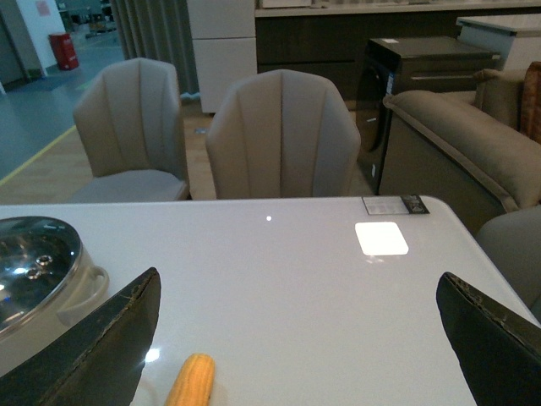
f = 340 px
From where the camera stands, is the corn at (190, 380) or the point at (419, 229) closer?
corn at (190, 380)

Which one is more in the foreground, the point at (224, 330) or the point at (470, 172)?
point at (224, 330)

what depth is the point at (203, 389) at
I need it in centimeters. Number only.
38.1

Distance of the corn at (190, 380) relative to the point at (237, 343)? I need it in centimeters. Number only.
10.9

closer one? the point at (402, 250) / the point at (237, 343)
point at (237, 343)

